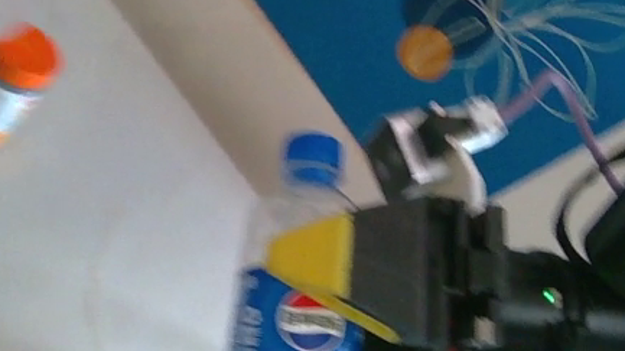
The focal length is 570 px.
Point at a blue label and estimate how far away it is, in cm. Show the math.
Pixel: (285, 331)
Edge pixels: (237, 315), (361, 335)
Span in the image = √((361 - 237)² + (335 - 315)²) = 126 px
Physical span ≈ 5.4 cm
Depth = focal length · physical span / span in the image = 570 · 5.4 / 126 = 24.4 cm
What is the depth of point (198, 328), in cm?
54.5
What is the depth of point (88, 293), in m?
0.476
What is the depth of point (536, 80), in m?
0.618
